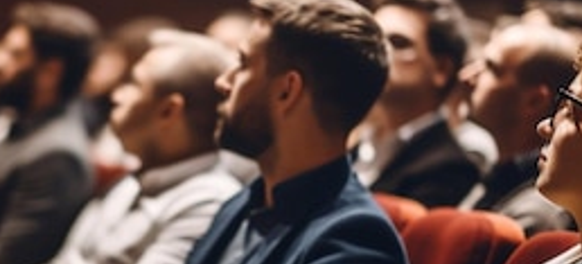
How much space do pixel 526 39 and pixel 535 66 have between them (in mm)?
61

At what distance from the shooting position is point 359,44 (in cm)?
263

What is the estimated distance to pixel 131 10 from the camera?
29.4 ft

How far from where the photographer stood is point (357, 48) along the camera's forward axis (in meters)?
2.63

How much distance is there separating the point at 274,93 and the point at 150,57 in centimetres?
97

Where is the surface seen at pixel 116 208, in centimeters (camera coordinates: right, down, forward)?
(-41, 18, 369)

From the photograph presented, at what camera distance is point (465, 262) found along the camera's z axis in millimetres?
2458

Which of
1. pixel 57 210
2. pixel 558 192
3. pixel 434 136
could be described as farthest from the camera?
pixel 57 210

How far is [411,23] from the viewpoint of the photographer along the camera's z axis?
3.52 m

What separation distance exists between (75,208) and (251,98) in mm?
1619

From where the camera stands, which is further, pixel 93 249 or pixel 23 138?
pixel 23 138

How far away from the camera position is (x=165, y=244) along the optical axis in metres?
3.23

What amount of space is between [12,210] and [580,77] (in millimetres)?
2379

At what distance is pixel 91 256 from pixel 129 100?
39 cm

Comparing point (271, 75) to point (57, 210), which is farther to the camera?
point (57, 210)

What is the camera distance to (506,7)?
8872 mm

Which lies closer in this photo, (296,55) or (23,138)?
(296,55)

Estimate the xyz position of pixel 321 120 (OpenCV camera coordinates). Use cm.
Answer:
(5, -2, 264)

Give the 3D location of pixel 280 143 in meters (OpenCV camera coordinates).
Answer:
(-0.02, 0.02, 2.66)

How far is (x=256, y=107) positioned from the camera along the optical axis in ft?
8.81

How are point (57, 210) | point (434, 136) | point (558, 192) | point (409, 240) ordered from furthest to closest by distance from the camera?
point (57, 210) → point (434, 136) → point (409, 240) → point (558, 192)

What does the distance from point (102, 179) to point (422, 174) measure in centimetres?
185

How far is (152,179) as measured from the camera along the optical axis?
3436mm
